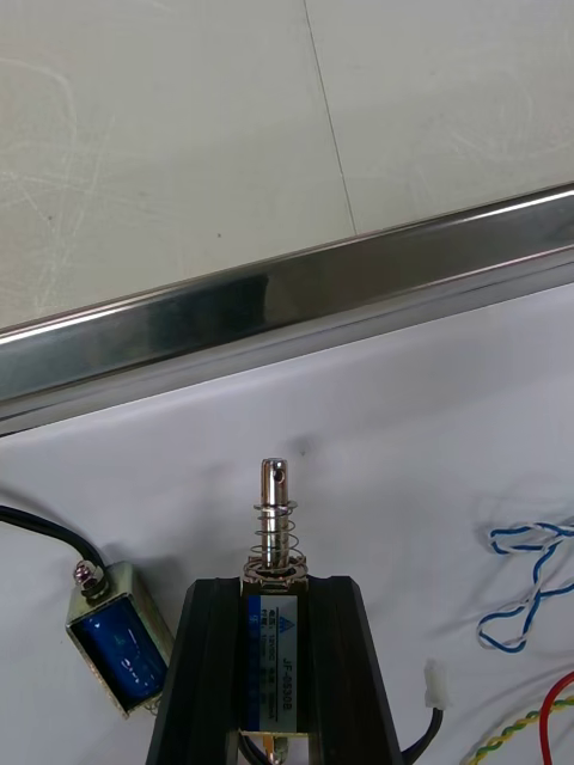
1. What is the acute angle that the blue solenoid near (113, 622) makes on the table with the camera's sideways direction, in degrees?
63 degrees
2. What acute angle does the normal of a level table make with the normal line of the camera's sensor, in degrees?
14 degrees
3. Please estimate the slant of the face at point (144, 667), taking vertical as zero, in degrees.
86 degrees
